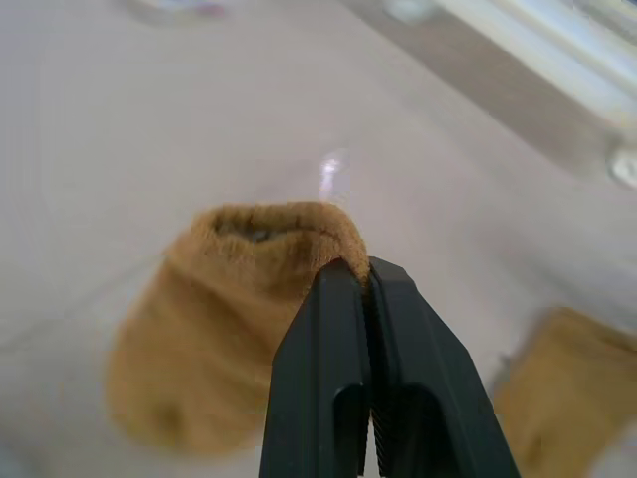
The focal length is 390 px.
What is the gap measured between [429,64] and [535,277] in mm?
284

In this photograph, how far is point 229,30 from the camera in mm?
389

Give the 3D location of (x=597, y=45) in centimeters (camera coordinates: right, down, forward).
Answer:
(26.3, -18.3, 36.7)

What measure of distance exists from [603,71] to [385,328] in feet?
1.460

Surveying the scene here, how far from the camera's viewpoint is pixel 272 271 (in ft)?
0.343

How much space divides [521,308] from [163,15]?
409 millimetres

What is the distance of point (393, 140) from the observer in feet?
1.200

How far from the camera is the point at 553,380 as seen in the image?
0.260 m

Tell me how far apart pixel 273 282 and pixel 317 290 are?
0.033 metres

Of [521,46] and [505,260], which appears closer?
[505,260]

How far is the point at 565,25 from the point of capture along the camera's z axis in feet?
1.234

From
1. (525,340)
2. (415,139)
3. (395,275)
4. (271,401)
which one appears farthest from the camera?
(415,139)

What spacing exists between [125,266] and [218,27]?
0.277 meters

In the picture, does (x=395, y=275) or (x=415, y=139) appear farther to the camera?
(x=415, y=139)

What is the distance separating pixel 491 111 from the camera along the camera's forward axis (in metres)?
0.448

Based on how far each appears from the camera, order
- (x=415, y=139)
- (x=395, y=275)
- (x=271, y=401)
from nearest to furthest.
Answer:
1. (x=271, y=401)
2. (x=395, y=275)
3. (x=415, y=139)

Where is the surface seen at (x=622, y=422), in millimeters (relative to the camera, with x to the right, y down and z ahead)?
(207, 125, 265)

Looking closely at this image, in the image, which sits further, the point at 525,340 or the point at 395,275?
the point at 525,340

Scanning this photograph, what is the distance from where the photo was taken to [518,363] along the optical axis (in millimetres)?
268

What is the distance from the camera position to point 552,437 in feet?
0.790

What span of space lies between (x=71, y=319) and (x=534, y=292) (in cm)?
32.1

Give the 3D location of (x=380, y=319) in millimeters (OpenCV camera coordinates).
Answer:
(11, 14, 70)

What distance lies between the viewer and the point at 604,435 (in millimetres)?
255
